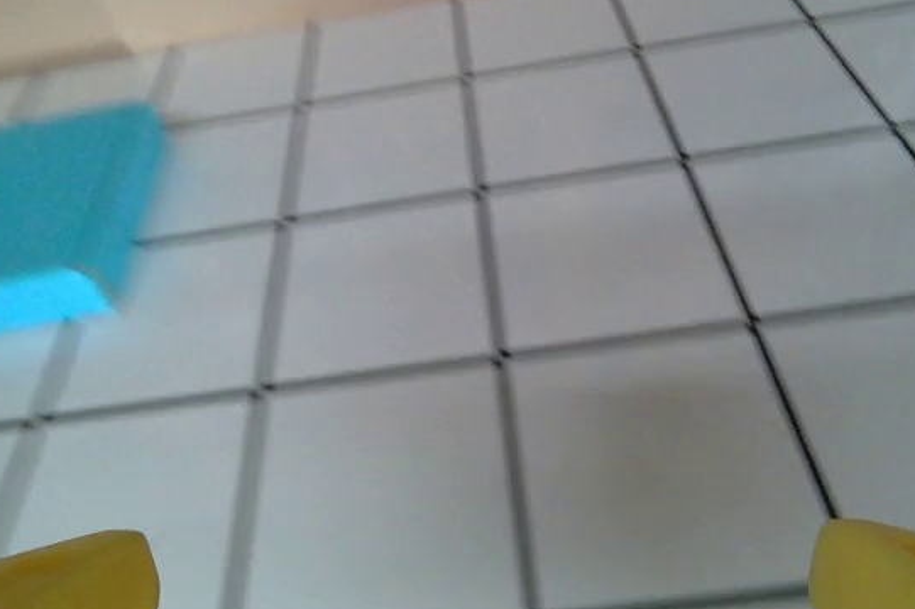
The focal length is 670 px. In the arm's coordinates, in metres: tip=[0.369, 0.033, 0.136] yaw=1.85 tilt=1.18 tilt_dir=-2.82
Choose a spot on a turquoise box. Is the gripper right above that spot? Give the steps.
Turquoise box: at (32, 207)
Spot straight below the gripper: below the picture
Offset right in the picture ≈ -0.228 m
Offset up in the picture ≈ 0.224 m
Picture right, in the arm's axes = (cos(yaw), sin(yaw)) = (cos(1.85), sin(1.85)) = (-0.276, 0.961)
Picture up, in the arm's axes = (-sin(yaw), cos(yaw)) = (-0.961, -0.276)
Move = offset right × picture right + offset up × picture up = -0.228 × (-0.276, 0.961) + 0.224 × (-0.961, -0.276) = (-0.152, -0.281) m
New position = tip + move = (0.369, 0.033) + (-0.152, -0.281) = (0.217, -0.248) m
Length of the move = √((-0.152)² + (-0.281)²) = 0.319 m
Lined up (within 0.02 m)? 0.319 ≥ 0.02, so no
